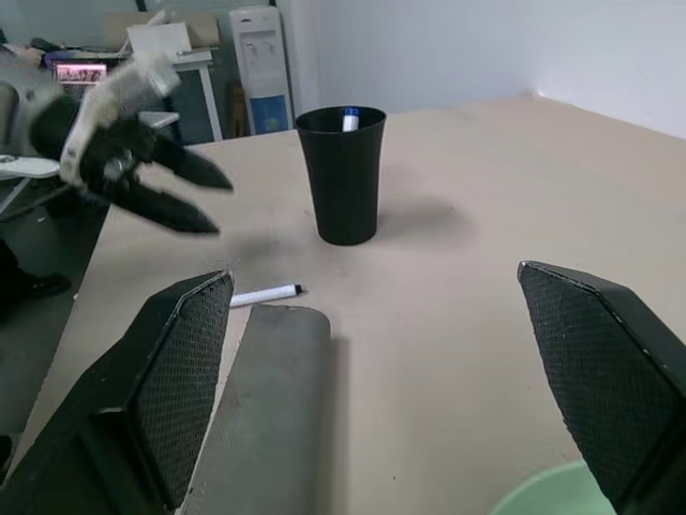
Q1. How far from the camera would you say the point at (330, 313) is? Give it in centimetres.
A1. The depth is 32.9 centimetres.

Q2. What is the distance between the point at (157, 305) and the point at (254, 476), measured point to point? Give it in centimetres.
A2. Roughly 15.0 centimetres.

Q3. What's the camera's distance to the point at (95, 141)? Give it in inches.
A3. Somewhere near 11.8 inches.

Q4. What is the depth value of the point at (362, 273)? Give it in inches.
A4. I'd estimate 14.7 inches.

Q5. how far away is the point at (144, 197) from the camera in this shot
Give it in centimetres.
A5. 32.0 centimetres.

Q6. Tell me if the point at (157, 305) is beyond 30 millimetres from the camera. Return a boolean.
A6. true

